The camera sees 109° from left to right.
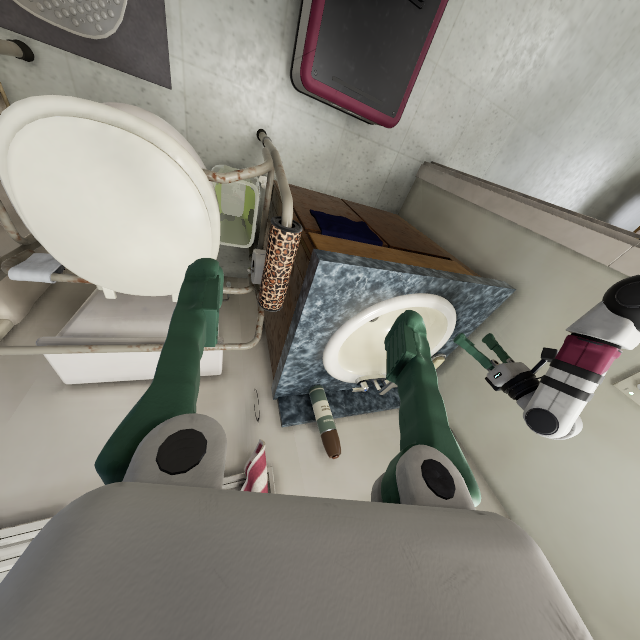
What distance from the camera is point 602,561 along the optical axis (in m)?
0.602

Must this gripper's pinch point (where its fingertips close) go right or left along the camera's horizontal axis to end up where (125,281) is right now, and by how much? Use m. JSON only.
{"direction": "left", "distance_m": 0.524}

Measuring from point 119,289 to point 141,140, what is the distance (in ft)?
1.256

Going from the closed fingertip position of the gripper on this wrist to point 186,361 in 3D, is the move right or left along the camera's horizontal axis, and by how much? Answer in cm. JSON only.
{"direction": "left", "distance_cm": 3.7}

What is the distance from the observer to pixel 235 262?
4.189 ft

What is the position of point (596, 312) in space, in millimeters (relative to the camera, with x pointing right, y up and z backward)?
(450, 12, -369)

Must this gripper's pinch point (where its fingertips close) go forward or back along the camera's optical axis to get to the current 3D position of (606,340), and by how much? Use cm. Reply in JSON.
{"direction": "forward", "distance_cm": 21.8}

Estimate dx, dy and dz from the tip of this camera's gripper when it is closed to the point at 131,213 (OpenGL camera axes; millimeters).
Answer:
(-425, 234, -379)

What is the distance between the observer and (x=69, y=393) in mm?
672

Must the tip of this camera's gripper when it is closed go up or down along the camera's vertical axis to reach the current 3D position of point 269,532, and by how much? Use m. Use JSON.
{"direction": "down", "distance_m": 0.040}

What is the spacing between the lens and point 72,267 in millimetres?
557

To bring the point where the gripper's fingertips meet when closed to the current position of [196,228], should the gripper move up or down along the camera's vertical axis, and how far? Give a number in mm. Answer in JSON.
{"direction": "up", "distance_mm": 223}

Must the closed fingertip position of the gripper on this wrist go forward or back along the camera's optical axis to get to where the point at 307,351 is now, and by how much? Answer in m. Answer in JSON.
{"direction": "forward", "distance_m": 0.561}

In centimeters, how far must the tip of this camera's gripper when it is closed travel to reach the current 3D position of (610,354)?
50.9

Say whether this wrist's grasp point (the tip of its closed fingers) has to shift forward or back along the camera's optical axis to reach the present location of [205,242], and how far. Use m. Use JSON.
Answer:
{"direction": "forward", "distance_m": 0.467}

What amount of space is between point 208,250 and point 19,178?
0.336 metres

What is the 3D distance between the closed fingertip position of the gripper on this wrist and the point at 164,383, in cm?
8.7

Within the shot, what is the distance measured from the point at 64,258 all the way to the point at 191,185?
1.168ft

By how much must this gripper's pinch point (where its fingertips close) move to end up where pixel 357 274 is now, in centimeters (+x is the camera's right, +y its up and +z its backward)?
(9.4, 10.0, -40.4)

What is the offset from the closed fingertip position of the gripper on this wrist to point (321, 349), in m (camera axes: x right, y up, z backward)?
(0.009, -0.101, -0.575)
